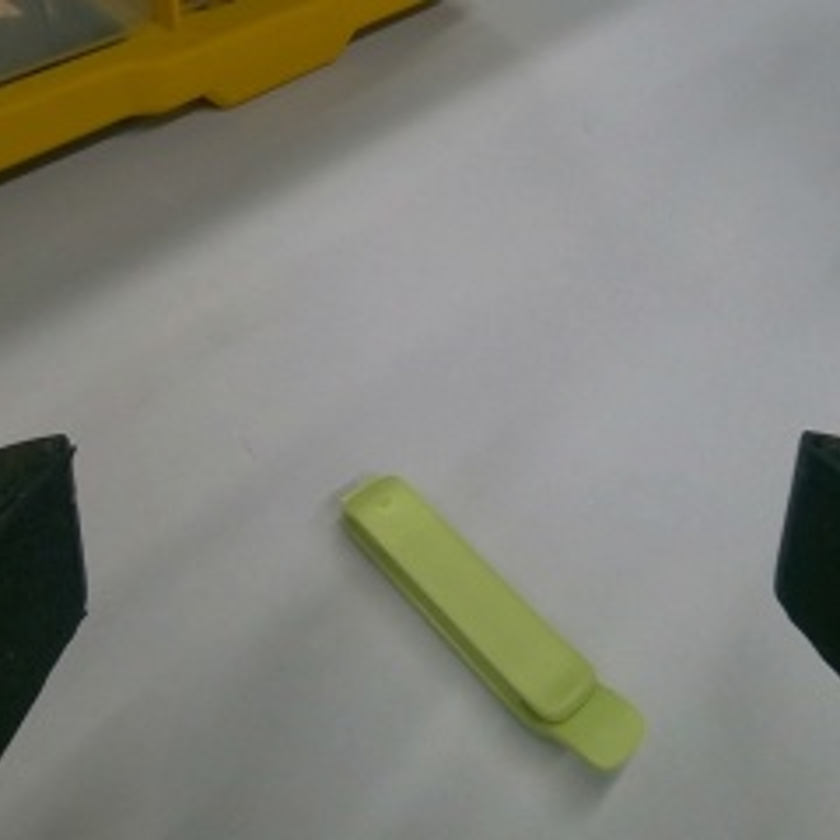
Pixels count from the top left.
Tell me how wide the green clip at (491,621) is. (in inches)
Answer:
Looks like 0.6 inches.
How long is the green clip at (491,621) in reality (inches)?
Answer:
About 2.6 inches, I think.
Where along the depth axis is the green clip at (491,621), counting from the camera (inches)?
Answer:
5.3 inches.
